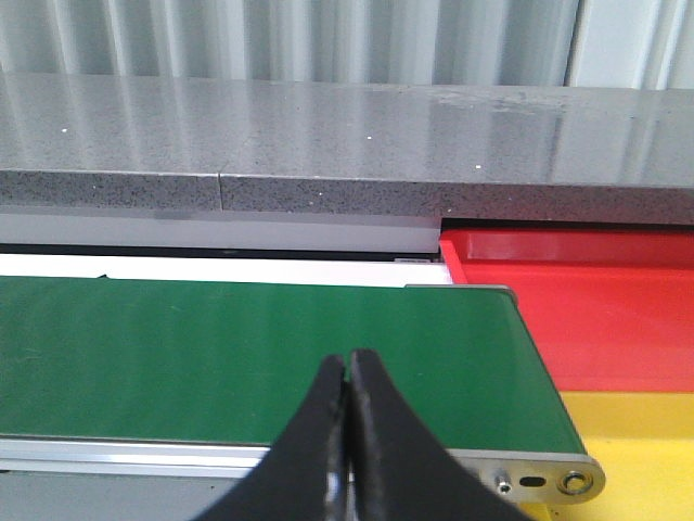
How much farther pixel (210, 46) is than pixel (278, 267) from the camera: 19.9 inches.
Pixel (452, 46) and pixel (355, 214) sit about 25.5 inches from each other.
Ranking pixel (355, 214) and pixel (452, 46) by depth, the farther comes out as pixel (452, 46).
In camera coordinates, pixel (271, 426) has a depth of 10.1 inches.
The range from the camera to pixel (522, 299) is 19.1 inches.
